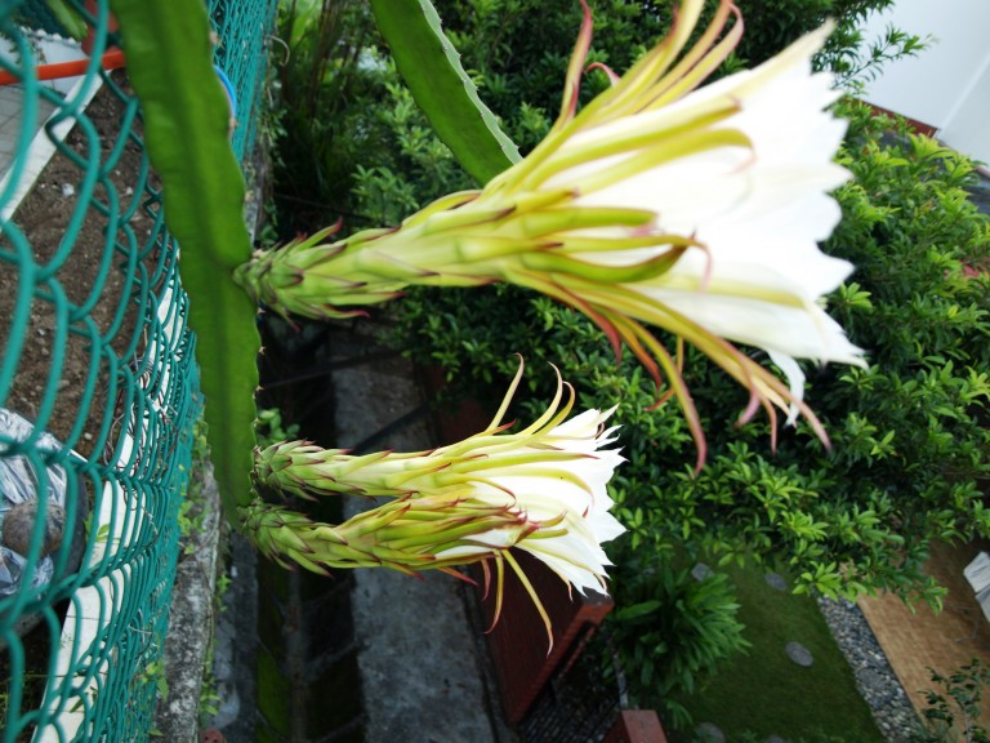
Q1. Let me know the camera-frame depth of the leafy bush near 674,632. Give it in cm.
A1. 364

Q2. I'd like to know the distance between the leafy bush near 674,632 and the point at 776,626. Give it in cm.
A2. 178

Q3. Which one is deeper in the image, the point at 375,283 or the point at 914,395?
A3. point at 914,395

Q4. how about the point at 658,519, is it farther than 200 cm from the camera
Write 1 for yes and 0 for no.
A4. 1

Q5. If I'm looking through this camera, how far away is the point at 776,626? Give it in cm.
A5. 518

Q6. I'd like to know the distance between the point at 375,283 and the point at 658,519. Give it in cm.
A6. 190

